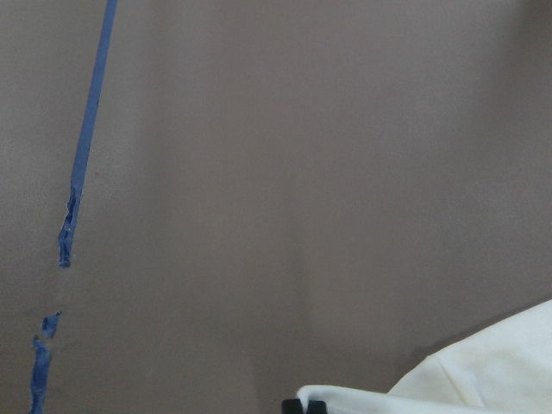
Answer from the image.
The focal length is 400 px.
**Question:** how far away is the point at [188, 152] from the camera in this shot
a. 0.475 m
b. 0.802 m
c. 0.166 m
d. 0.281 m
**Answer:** d.

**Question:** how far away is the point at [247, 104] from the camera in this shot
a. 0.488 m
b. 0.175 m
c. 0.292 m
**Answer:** c.

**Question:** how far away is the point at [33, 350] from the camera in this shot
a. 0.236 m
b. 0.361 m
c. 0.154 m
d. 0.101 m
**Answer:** a.

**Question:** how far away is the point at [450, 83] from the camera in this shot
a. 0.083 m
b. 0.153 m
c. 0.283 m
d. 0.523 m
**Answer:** c.

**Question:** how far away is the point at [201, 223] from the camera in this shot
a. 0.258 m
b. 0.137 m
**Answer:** a.

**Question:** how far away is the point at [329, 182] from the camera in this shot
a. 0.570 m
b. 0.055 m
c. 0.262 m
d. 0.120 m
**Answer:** c.

